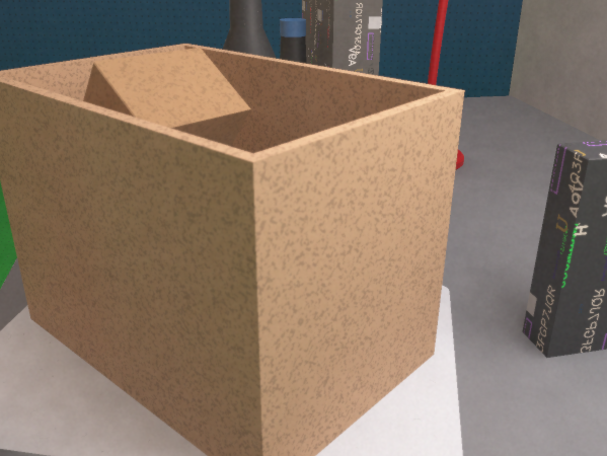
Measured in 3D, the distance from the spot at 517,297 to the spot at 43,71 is 0.472 m.
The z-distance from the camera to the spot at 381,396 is 0.468 m.
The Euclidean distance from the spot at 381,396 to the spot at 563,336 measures 0.167 m.
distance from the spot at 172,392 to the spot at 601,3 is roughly 0.988 m
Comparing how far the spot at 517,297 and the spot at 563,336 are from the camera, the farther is the spot at 517,297.
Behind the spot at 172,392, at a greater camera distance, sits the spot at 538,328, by 0.106 m.
